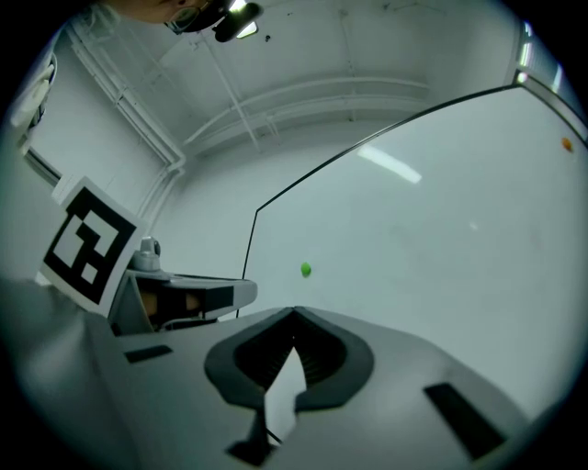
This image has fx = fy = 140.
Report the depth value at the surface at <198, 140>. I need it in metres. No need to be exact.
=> approx. 1.8 metres
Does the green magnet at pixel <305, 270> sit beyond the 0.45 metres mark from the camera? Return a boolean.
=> false
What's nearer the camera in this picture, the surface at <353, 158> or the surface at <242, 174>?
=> the surface at <353, 158>
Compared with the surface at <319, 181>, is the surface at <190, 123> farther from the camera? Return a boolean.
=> true
